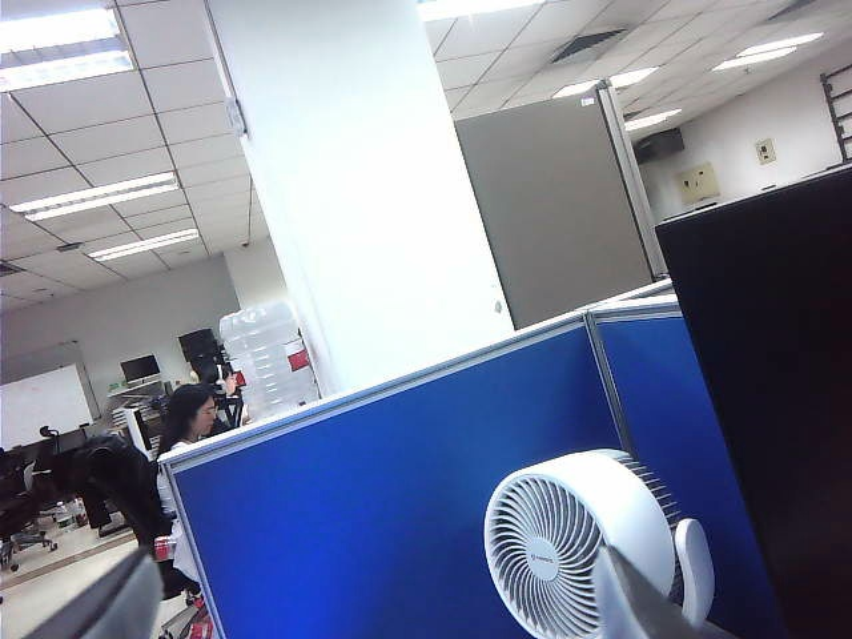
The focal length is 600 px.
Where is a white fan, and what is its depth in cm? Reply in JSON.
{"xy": [566, 506], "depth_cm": 65.6}
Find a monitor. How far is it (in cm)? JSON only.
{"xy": [137, 369], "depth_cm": 493.7}
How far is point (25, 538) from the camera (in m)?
4.225
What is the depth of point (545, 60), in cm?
473.2
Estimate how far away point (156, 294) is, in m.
5.373
